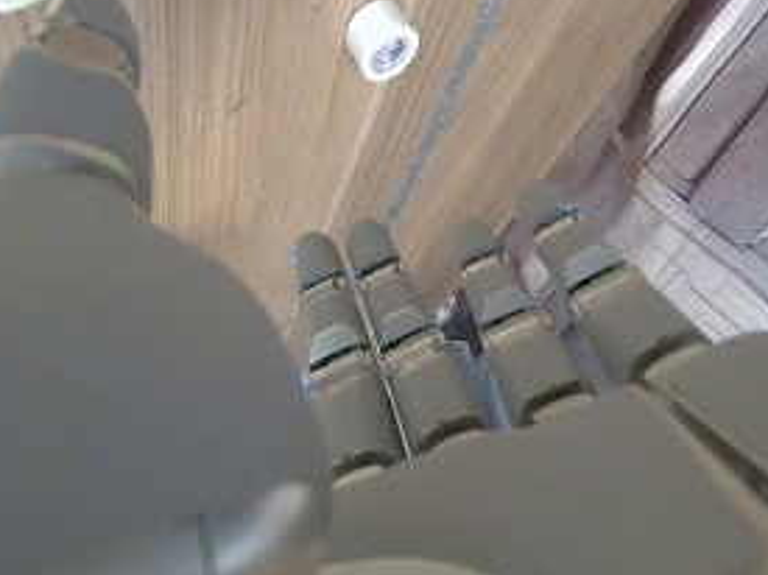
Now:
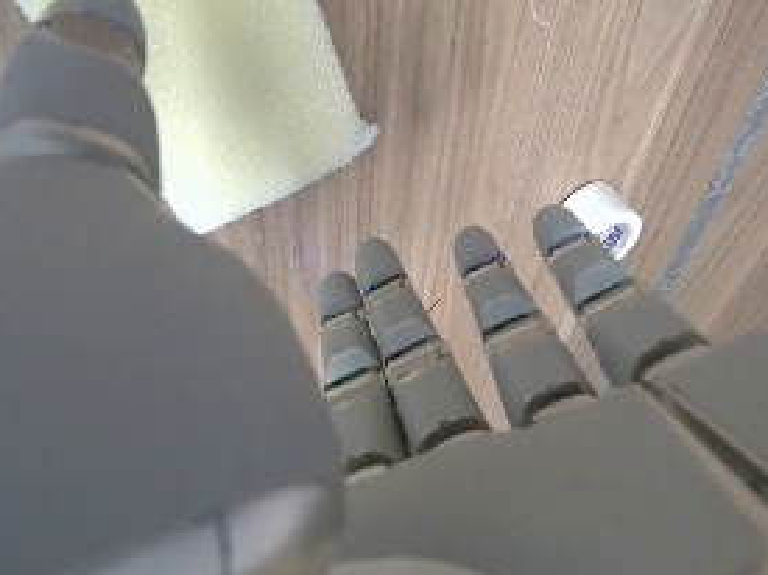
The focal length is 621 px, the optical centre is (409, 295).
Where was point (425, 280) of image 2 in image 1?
[232, 77]
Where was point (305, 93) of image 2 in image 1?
out of view
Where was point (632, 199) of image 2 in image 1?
[414, 18]
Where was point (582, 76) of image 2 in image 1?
out of view
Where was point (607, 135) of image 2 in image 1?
out of view
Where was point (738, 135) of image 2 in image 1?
out of view
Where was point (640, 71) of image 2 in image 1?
out of view
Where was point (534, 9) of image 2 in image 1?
out of view
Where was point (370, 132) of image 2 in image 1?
out of view
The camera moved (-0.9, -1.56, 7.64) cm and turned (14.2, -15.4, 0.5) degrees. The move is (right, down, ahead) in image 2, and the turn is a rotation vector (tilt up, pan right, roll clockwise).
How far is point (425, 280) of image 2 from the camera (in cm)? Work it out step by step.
Same point in image 1: (232, 77)
Lens distortion: small, but non-square pixels can throw off triangulation
Depth by eye ≈ 33.1 cm
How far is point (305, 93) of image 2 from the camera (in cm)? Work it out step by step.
Same point in image 1: out of view, so can't triangulate
Depth by eye ≈ 20.6 cm
